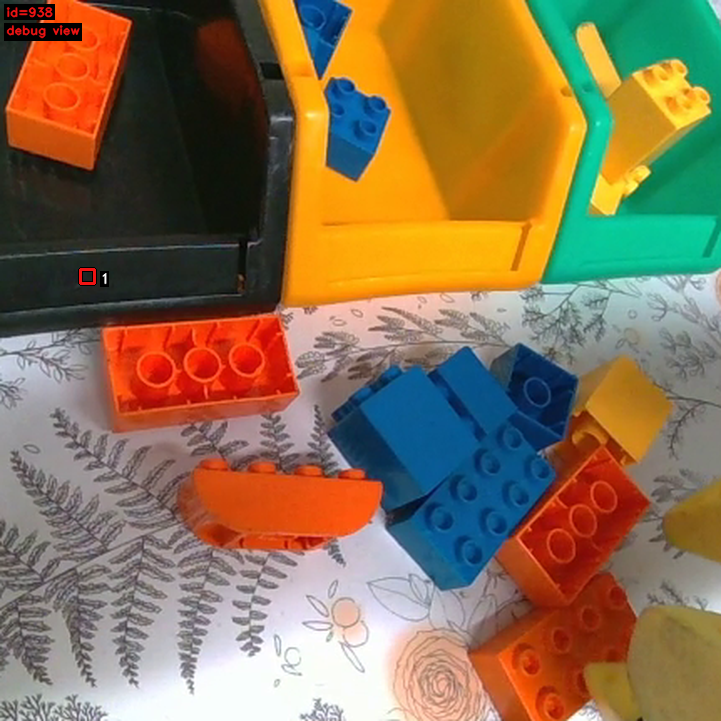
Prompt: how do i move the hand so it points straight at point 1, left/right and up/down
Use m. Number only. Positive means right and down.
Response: (-0.066, -0.019)

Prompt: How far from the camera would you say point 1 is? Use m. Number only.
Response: 0.202

